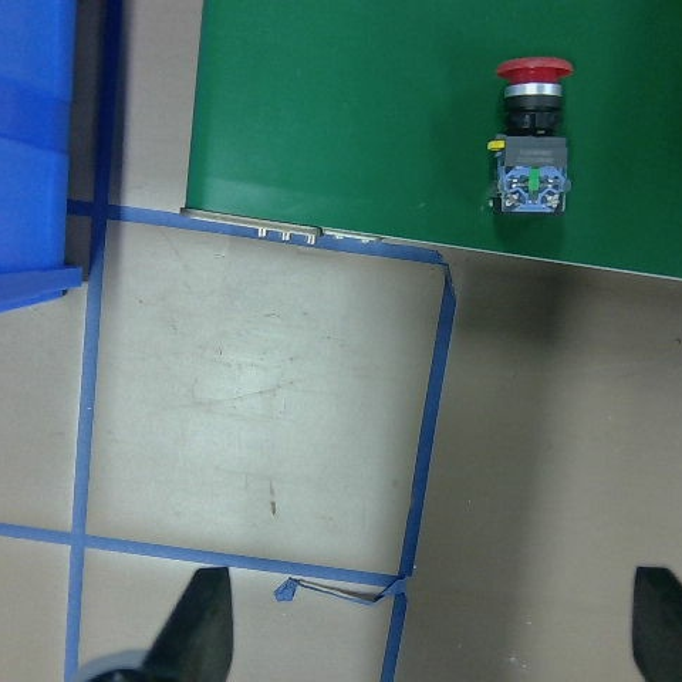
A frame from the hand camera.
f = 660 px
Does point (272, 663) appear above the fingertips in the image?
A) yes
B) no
B

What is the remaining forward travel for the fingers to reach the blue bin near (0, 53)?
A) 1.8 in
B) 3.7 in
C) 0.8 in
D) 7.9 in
D

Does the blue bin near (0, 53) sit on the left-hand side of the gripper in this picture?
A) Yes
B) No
A

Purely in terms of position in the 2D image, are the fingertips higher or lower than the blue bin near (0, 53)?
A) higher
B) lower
B

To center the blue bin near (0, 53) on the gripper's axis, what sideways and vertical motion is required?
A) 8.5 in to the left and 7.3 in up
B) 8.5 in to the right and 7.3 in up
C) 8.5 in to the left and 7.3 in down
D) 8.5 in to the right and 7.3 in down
A

